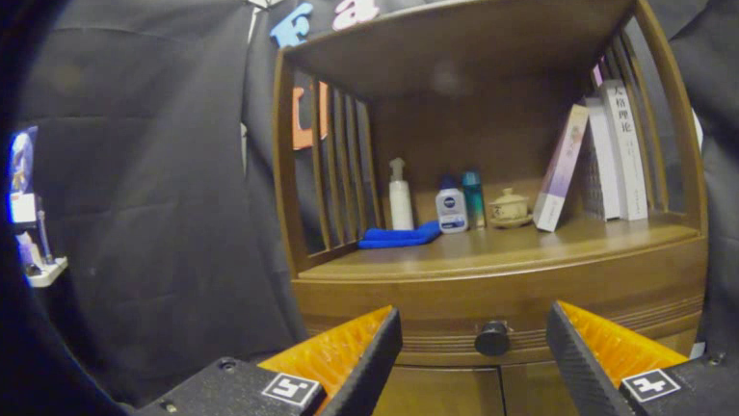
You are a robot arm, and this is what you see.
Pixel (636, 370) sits 2.3 inches from the camera.
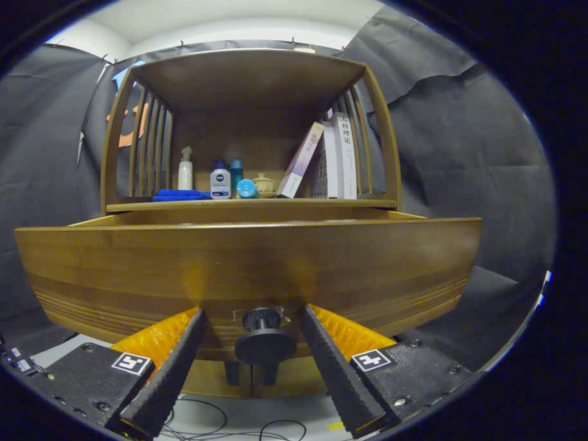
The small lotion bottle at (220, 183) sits 22.8 inches from the camera.
